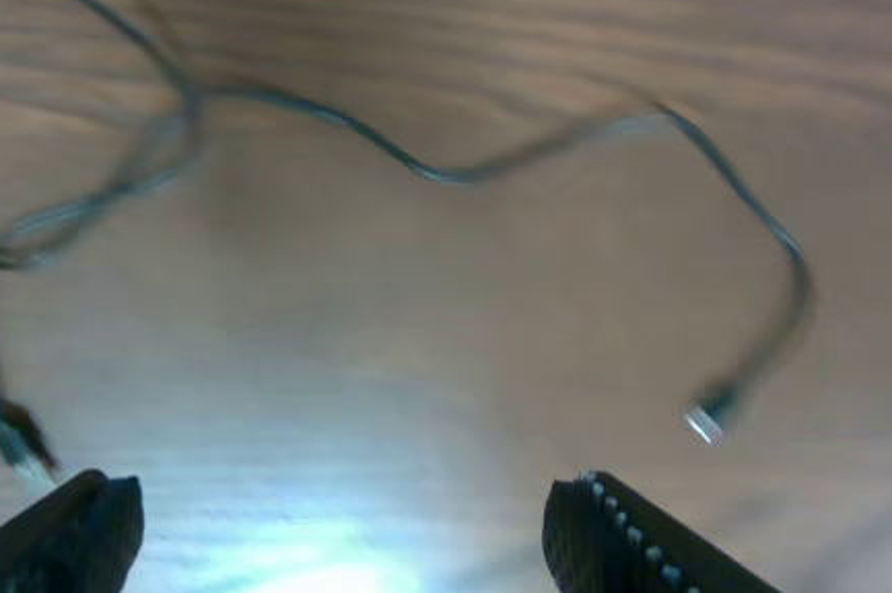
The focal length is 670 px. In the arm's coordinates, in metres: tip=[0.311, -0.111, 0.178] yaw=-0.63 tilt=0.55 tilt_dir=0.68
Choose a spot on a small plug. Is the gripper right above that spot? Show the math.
Small plug: at (709, 414)
Going straight down, the gripper lands at: (274, 387)
Error right in the image: about 0.197 m
Error up in the image: about -0.014 m
Image right, in the arm's axes = (cos(yaw), sin(yaw)) = (cos(-0.63), sin(-0.63)) = (0.808, -0.589)
Image up, in the arm's axes = (-sin(yaw), cos(yaw)) = (0.589, 0.808)
Move = error right * image right + error up * image up = 0.197 * (0.808, -0.589) + (-0.014) * (0.589, 0.808) = (0.151, -0.127) m
New position = tip + move = (0.311, -0.111) + (0.151, -0.127) = (0.462, -0.238) m
Length of the move = sqrt(0.151^2 + (-0.127)^2) = 0.197 m
Lined up (within 0.02 m)? 0.197 >= 0.02, so no
